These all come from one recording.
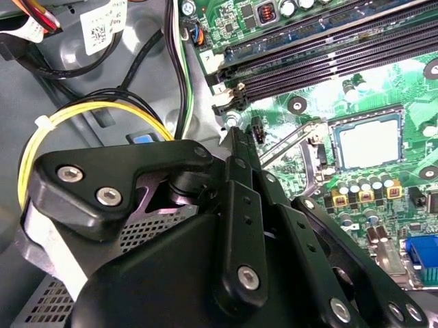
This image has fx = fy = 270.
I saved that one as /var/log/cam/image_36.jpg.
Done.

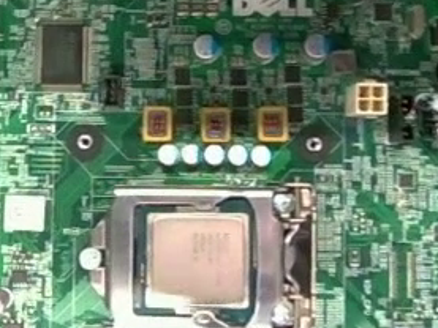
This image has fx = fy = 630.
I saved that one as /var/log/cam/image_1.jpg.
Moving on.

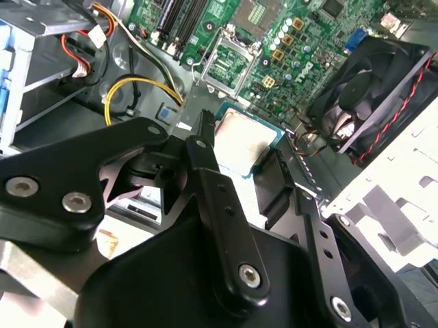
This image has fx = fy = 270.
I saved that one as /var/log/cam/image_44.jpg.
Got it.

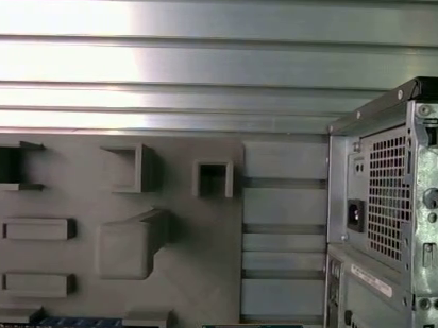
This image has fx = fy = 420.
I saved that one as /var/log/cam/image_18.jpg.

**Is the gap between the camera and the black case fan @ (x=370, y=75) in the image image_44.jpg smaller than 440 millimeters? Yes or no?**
Yes.

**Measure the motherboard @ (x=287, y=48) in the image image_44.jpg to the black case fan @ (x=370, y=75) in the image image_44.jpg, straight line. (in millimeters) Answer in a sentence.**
The segment joining the motherboard @ (x=287, y=48) in the image image_44.jpg and the black case fan @ (x=370, y=75) in the image image_44.jpg has a length of 111 millimeters.

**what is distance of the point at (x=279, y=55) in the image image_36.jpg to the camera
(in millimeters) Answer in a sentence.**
The point at (x=279, y=55) in the image image_36.jpg appears at a camera distance of 150 millimeters.

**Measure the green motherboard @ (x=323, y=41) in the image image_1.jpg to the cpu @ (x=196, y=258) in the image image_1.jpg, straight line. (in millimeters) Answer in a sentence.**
The cpu @ (x=196, y=258) in the image image_1.jpg lies at a distance from the green motherboard @ (x=323, y=41) in the image image_1.jpg of about 80 millimeters.

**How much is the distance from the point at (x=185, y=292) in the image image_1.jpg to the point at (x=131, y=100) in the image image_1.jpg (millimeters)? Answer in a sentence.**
The distance separating the point at (x=185, y=292) in the image image_1.jpg and the point at (x=131, y=100) in the image image_1.jpg is roughly 65 millimeters.

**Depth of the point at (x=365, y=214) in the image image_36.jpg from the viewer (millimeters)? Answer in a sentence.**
Measured from the camera, the point at (x=365, y=214) in the image image_36.jpg is 214 millimeters away.

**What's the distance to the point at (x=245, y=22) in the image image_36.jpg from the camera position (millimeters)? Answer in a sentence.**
From the lens, the point at (x=245, y=22) in the image image_36.jpg is about 147 millimeters away.

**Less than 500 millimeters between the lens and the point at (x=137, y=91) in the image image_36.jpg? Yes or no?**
Yes.

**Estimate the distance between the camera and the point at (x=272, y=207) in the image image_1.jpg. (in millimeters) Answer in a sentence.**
Measured from the camera, the point at (x=272, y=207) in the image image_1.jpg is 206 millimeters away.

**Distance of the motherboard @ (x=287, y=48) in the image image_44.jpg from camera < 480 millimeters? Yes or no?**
Yes.

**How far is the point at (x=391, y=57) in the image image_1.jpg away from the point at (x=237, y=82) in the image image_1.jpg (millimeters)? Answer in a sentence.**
Between the point at (x=391, y=57) in the image image_1.jpg and the point at (x=237, y=82) in the image image_1.jpg, the distance is 52 millimeters.

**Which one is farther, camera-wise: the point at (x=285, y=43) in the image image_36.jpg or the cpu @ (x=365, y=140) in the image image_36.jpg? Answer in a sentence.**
Between the cpu @ (x=365, y=140) in the image image_36.jpg and the point at (x=285, y=43) in the image image_36.jpg, the one that lies farther from the camera is the cpu @ (x=365, y=140) in the image image_36.jpg.

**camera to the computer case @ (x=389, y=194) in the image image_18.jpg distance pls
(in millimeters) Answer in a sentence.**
The computer case @ (x=389, y=194) in the image image_18.jpg sits 257 millimeters from the camera.

